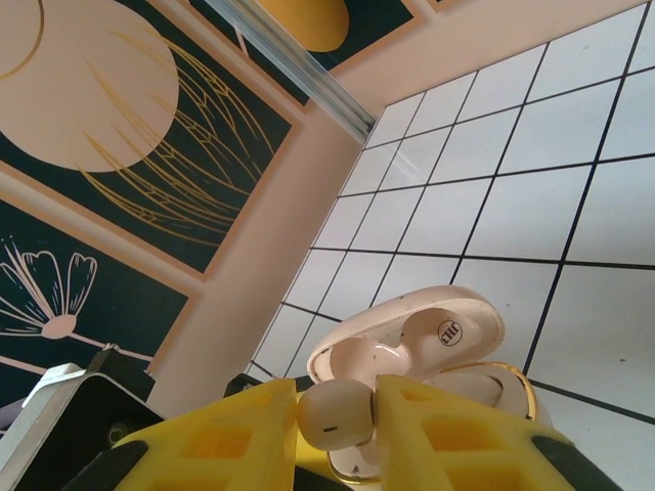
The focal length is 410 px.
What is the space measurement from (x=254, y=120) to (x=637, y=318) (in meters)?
0.605

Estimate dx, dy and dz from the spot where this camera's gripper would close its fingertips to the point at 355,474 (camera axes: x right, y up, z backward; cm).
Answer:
(0.5, -2.1, -0.5)

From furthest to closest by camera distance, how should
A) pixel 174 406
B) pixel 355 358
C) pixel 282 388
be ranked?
1. pixel 174 406
2. pixel 355 358
3. pixel 282 388

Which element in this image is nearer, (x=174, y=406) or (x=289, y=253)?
(x=174, y=406)

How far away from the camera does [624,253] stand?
29.2 centimetres

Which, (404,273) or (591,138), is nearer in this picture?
(591,138)

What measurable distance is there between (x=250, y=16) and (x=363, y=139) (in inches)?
11.62

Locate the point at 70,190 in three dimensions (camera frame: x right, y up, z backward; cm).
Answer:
(-35.6, 8.2, -55.5)

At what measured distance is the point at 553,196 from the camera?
0.364 metres

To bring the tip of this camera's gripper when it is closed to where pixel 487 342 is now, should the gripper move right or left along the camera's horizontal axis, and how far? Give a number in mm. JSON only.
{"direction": "right", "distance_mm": 37}

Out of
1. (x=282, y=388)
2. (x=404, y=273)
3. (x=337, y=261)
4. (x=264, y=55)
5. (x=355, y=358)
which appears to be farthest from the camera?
(x=264, y=55)

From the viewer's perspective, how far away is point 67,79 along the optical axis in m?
0.550

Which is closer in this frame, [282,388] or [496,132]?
[282,388]

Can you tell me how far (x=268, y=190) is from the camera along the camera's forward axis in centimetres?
70.9

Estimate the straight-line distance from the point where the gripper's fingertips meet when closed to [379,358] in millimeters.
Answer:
22

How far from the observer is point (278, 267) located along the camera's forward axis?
28.25 inches

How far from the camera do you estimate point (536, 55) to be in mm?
486

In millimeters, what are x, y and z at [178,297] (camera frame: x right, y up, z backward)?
(-233, -74, -634)

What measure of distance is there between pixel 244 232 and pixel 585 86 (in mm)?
510

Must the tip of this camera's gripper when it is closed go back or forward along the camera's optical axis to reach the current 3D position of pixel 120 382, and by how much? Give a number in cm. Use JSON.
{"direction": "forward", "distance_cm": 4.2}

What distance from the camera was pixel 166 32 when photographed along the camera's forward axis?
615 millimetres

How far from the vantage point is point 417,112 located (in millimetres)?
638

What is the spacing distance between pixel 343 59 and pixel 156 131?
1.078 feet

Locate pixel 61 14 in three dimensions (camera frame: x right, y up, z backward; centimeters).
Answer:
(-36.1, 32.0, -54.5)

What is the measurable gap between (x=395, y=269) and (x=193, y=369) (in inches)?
14.91

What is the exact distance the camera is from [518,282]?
0.345 m

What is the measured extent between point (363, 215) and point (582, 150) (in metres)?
0.296
